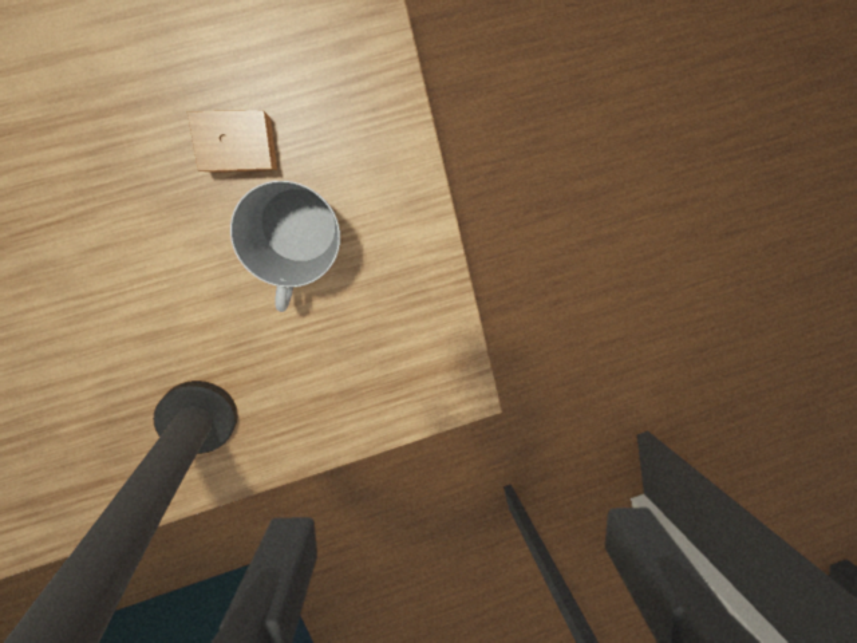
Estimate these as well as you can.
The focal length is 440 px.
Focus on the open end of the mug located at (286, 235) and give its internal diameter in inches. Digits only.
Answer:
3.6
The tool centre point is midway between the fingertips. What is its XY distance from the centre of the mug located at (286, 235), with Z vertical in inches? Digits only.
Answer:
3.5
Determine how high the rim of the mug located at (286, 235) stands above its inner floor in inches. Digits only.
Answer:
4.3
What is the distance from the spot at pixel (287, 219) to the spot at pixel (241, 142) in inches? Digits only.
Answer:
3.4
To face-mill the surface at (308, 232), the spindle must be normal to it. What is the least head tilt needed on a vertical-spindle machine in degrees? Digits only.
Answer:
0
